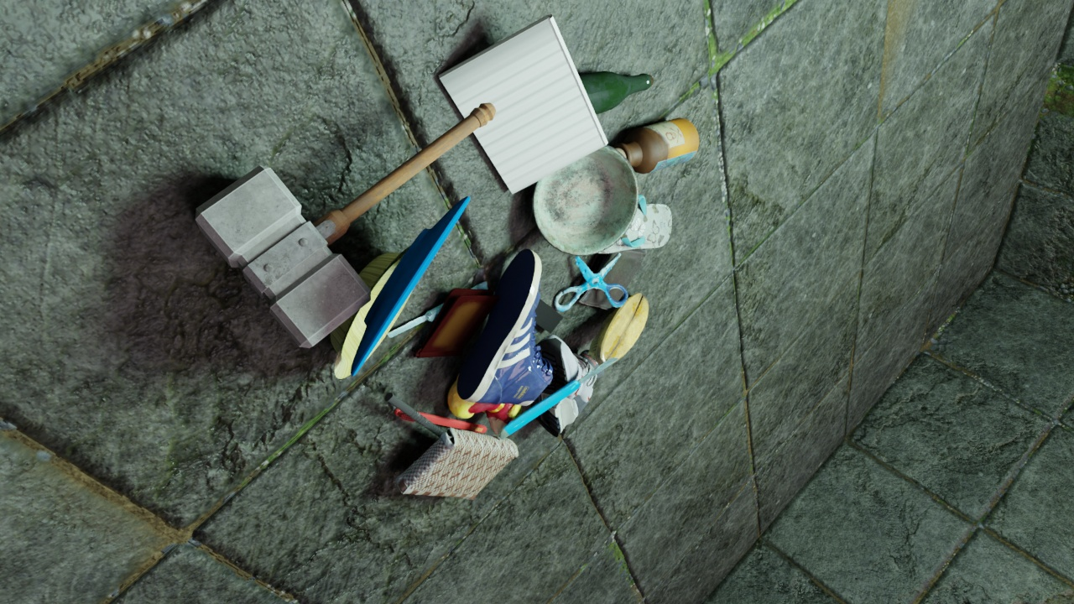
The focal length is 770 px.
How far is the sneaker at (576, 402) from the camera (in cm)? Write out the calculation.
Edges: (556, 335), (557, 435)
Actual size across the line of sight ≈ 16.7 cm
Size in pixels = √((557 - 556)² + (435 - 335)²) = 100 px
Distance = focal length × actual size / size in pixels = 770 × 16.7 / 100 = 128.6 cm
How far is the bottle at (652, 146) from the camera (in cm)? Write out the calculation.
Edges: (625, 157), (698, 133)
Actual size across the line of sight ≈ 11.4 cm
Size in pixels = √((698 - 625)² + (157 - 133)²) = 77 px
Distance = focal length × actual size / size in pixels = 770 × 11.4 / 77 = 114.0 cm
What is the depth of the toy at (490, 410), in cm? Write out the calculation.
Edges: (447, 392), (515, 417)
Actual size across the line of sight ≈ 11.1 cm
Size in pixels = √((515 - 447)² + (417 - 392)²) = 72 px
Distance = focal length × actual size / size in pixels = 770 × 11.1 / 72 = 118.7 cm
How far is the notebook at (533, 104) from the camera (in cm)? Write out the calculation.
Edges: (495, 45), (561, 169)
Actual size across the line of sight ≈ 17.1 cm
Size in pixels = √((561 - 495)² + (169 - 45)²) = 140 px
Distance = focal length × actual size / size in pixels = 770 × 17.1 / 140 = 94.1 cm
